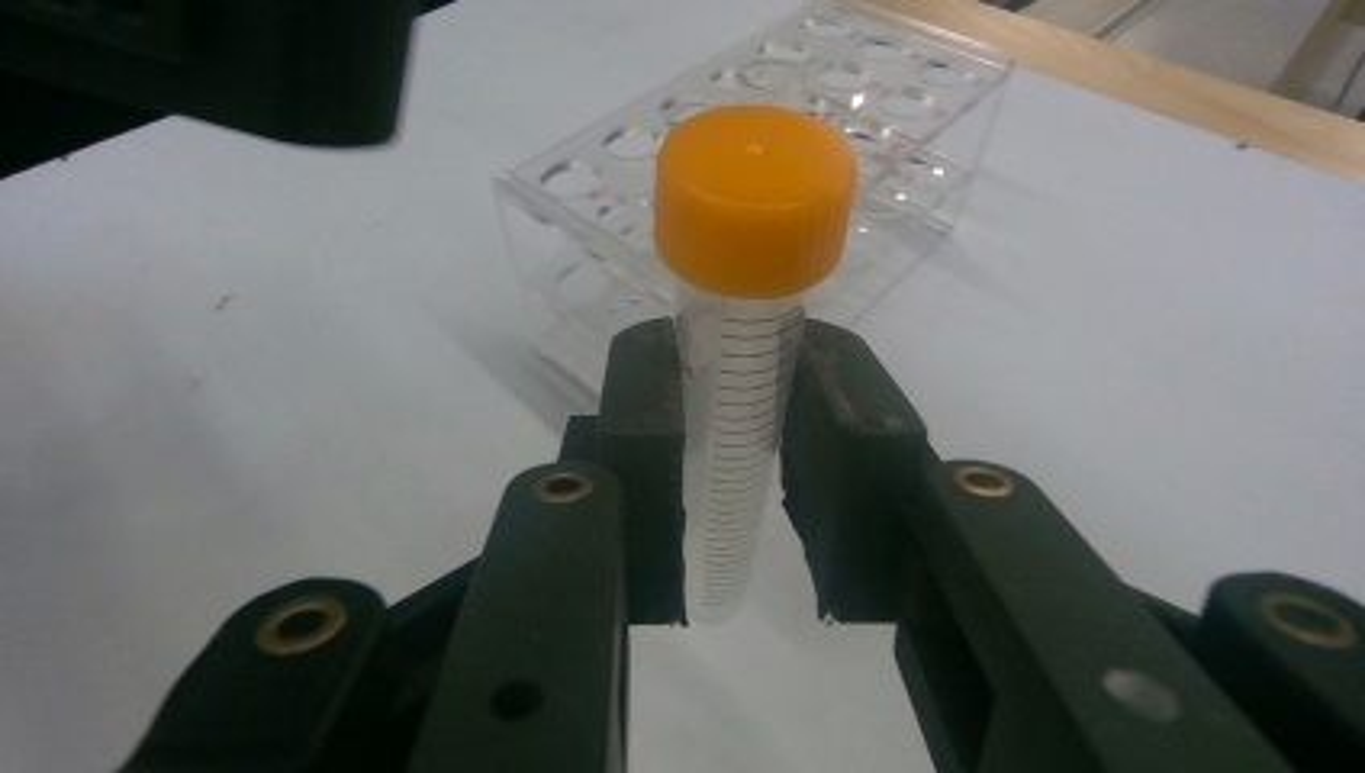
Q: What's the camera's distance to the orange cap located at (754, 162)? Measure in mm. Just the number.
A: 61
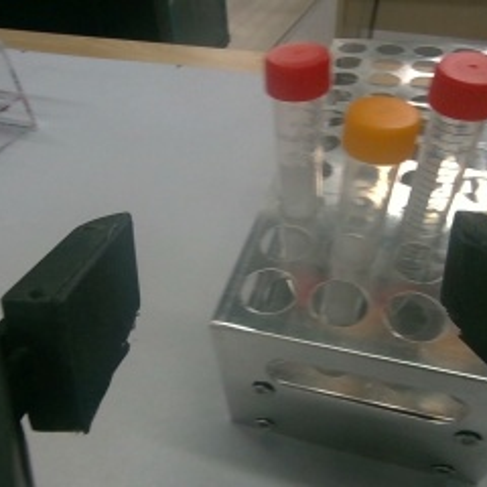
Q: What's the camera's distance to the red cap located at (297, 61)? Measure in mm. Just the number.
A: 131
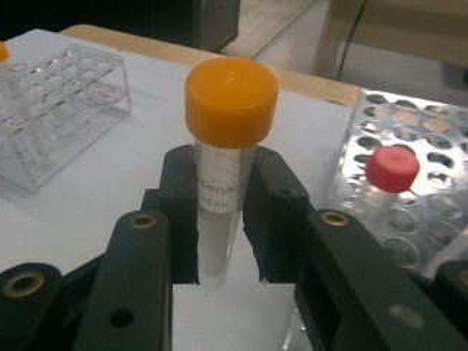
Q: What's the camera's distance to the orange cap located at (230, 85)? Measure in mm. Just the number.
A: 64
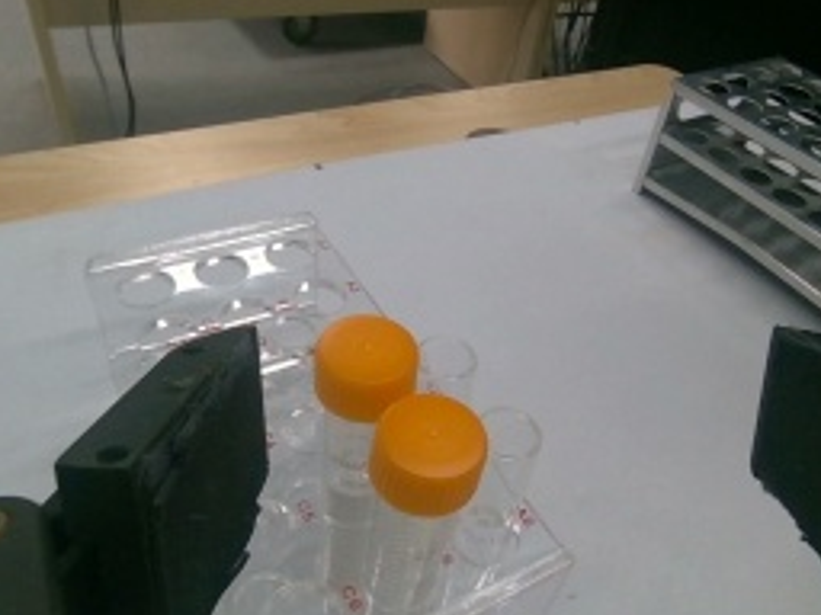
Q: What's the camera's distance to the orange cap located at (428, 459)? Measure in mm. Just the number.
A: 121
